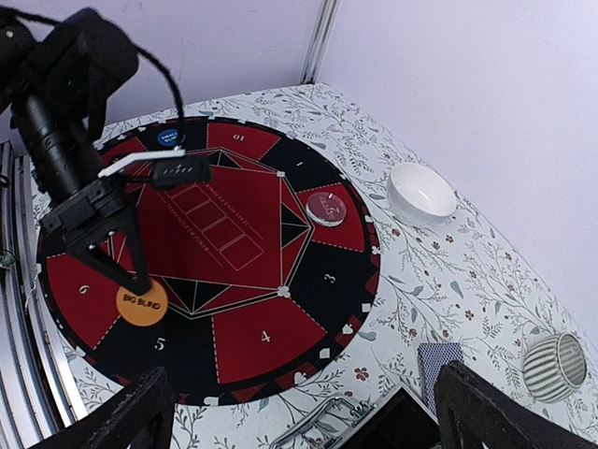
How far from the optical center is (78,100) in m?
0.177

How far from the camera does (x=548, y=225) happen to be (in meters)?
0.462

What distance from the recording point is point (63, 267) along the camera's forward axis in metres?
0.310

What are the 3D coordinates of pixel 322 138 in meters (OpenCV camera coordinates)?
(0.043, -0.161, 0.597)

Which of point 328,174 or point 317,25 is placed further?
point 317,25

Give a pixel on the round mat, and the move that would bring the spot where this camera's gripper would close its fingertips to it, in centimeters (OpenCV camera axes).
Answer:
(252, 337), offset (-5.3, 7.1, 23.3)

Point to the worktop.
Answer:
(438, 271)

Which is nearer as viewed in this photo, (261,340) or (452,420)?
(452,420)

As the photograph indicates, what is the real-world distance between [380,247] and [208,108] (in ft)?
1.369

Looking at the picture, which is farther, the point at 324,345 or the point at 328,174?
the point at 328,174

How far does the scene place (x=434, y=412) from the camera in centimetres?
28.2

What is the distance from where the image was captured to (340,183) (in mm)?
519

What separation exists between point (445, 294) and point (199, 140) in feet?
1.511

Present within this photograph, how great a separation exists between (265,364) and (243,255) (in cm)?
13.8

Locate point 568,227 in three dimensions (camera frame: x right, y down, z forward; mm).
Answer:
(481, 9, 431)

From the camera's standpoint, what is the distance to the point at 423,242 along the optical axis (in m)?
0.480

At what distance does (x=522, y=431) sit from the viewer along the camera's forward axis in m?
0.049

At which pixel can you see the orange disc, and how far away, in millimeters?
(141, 305), 253 millimeters

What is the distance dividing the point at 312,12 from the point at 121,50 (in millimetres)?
636

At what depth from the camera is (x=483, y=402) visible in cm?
6.5
